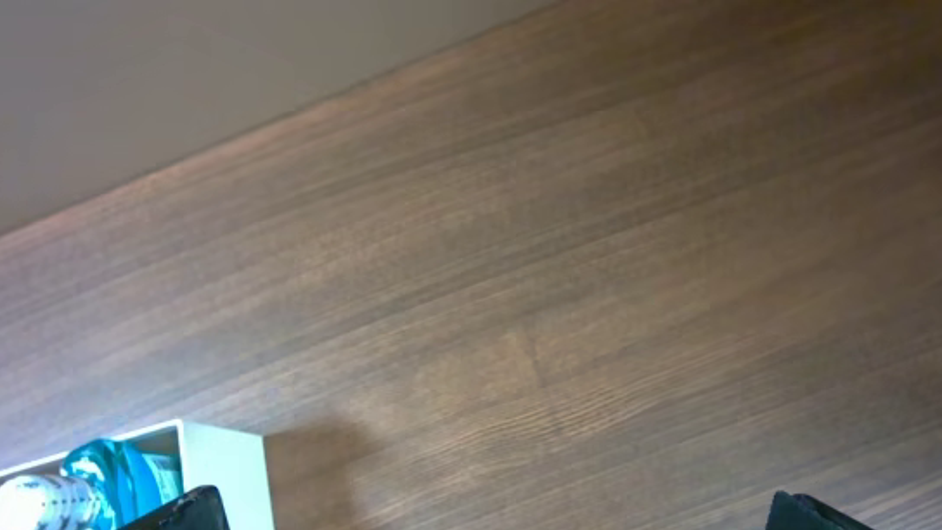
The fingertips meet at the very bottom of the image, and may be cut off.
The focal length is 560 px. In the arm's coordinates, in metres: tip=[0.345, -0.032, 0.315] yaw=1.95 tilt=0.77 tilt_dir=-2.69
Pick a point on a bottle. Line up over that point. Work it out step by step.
Bottle: pixel (118, 482)
Going straight down, the gripper lands at: (545, 508)
Error right in the picture ~ -0.235 m
Error up in the picture ~ 0.012 m
Picture right, in the arm's axes = (cos(yaw), sin(yaw)) = (cos(1.95), sin(1.95)) = (-0.370, 0.929)
Picture up, in the arm's axes = (-sin(yaw), cos(yaw)) = (-0.929, -0.370)
Move = error right * picture right + error up * picture up = -0.235 * (-0.370, 0.929) + 0.012 * (-0.929, -0.370) = (0.076, -0.223) m
New position = tip + move = (0.345, -0.032) + (0.076, -0.223) = (0.421, -0.255) m
Distance to move = sqrt(0.076**2 + (-0.223)**2) = 0.236 m
Lined up before the move (within 0.02 m)? 0.236 >= 0.02, so no
